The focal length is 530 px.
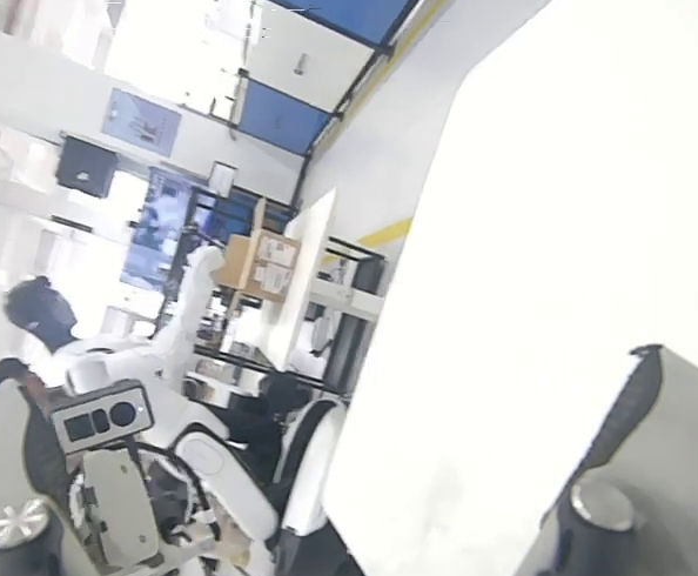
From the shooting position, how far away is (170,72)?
5.511m

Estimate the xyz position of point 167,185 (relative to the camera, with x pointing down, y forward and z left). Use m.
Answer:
(-0.780, 4.276, 1.455)

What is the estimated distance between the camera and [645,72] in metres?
0.370

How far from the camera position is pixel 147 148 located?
4050 millimetres

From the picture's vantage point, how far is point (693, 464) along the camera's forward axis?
3.06 inches

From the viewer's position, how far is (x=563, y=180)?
1.375 ft

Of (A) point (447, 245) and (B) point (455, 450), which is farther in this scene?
(A) point (447, 245)

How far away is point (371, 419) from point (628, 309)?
1.267ft

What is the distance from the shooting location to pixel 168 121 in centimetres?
418.6

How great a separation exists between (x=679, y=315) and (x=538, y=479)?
0.437 ft

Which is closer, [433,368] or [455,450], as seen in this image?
[455,450]

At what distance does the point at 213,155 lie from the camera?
4427mm

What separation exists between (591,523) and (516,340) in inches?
13.77

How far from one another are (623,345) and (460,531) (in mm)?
195

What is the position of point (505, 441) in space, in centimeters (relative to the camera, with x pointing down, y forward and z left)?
(11.6, 37.6, -11.6)

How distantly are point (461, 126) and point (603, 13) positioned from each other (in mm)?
230

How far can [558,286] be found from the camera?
14.97 inches

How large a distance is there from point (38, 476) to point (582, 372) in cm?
31.7

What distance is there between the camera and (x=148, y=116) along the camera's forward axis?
4124mm

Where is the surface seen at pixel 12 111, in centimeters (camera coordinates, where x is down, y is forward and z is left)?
(-116.3, 368.6, 228.8)
